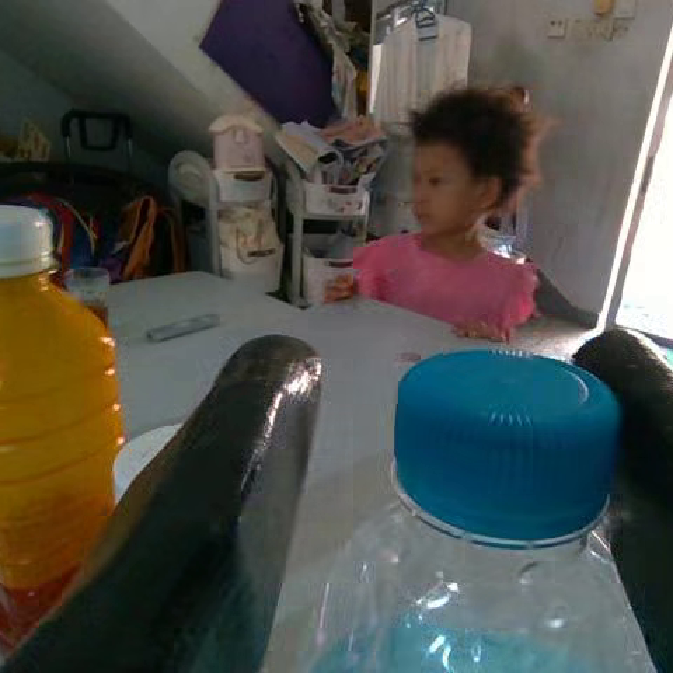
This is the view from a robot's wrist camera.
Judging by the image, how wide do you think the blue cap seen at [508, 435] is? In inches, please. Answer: 1.1 inches wide.
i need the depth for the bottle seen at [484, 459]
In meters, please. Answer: Looks like 0.071 meters.
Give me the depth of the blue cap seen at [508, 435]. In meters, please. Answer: That's 0.070 meters.
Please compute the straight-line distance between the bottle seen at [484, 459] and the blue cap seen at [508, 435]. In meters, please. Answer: Best guess: 0.004 meters.
